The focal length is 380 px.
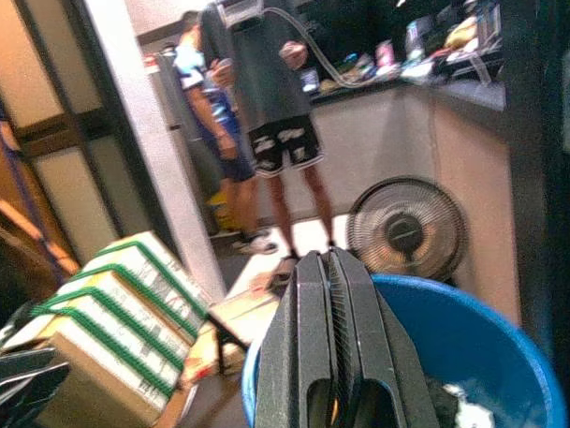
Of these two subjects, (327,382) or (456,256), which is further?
(456,256)

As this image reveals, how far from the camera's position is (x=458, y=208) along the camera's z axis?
0.997m

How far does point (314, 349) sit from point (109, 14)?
4.865 feet

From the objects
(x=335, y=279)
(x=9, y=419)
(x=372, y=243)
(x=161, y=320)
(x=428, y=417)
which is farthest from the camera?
(x=372, y=243)

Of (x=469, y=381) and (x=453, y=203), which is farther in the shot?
(x=453, y=203)

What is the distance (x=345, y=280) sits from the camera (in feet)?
0.280

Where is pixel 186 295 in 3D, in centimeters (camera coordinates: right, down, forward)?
(-22.2, 18.4, 85.7)

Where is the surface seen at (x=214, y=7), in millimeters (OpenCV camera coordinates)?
(-284, -837, 1518)

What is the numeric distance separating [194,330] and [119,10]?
112.0 cm

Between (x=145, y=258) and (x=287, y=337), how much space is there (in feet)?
2.629

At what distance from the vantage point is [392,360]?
0.070 meters

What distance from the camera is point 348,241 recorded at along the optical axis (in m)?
1.181

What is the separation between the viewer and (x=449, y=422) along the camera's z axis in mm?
460

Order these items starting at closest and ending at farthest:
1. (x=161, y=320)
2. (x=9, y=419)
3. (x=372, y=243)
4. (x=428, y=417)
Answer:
1. (x=428, y=417)
2. (x=9, y=419)
3. (x=161, y=320)
4. (x=372, y=243)

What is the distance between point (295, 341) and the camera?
0.247ft

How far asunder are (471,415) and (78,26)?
133.4 cm

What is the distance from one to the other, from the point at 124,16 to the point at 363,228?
1.095 m

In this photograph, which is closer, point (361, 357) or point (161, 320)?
point (361, 357)

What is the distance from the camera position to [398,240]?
1133mm

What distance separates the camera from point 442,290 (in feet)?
1.669

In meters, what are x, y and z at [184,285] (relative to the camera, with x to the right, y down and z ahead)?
(-0.228, 0.162, 0.863)

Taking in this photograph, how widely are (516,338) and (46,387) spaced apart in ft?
1.676

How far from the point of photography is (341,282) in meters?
0.085
